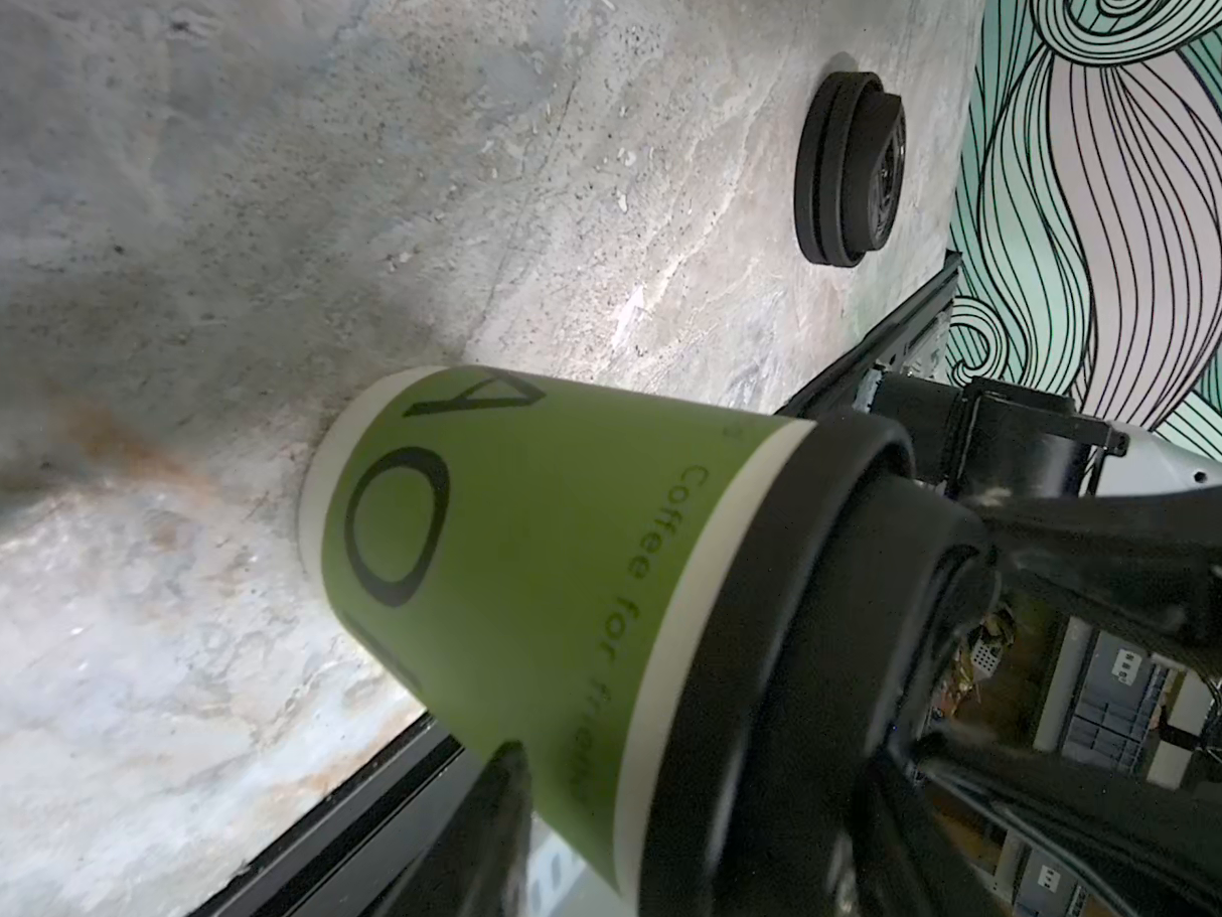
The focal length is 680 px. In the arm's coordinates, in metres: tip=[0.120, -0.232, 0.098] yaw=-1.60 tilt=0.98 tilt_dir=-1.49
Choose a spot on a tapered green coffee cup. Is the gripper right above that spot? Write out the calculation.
Tapered green coffee cup: pixel (521, 563)
Spot straight below the gripper: (490, 669)
Error right in the picture ≈ 0.003 m
Error up in the picture ≈ 0.019 m
Picture right, in the arm's axes = (cos(yaw), sin(yaw)) = (cos(-1.60), sin(-1.60)) = (-0.029, -1.000)
Picture up, in the arm's axes = (-sin(yaw), cos(yaw)) = (1.000, -0.029)
Move = error right * picture right + error up * picture up = 0.003 * (-0.029, -1.000) + 0.019 * (1.000, -0.029) = (0.019, -0.004) m
Target = tip + move = (0.120, -0.232) + (0.019, -0.004) = (0.139, -0.236) m
Length of the move = sqrt(0.019^2 + (-0.004)^2) = 0.019 m
Lined up (within 0.02 m)? 0.019 < 0.02, so yes
